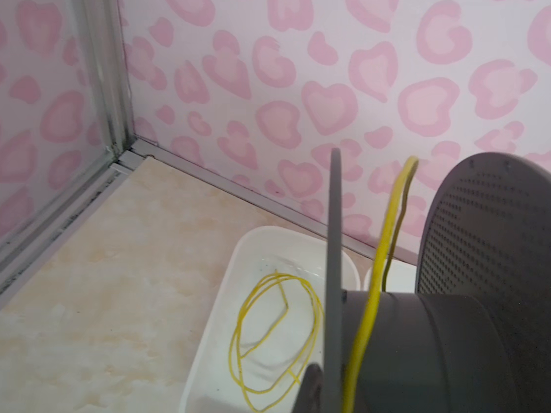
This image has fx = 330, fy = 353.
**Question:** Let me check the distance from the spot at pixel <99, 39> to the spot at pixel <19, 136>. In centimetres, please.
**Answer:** 14.3 centimetres

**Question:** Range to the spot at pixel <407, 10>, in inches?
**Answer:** 12.1 inches

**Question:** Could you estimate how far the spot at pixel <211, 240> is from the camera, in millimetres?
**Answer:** 488 millimetres

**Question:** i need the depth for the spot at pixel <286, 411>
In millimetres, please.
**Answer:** 382 millimetres

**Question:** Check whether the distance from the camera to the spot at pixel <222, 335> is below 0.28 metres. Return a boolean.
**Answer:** false

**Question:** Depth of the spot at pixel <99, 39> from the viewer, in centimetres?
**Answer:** 44.6 centimetres

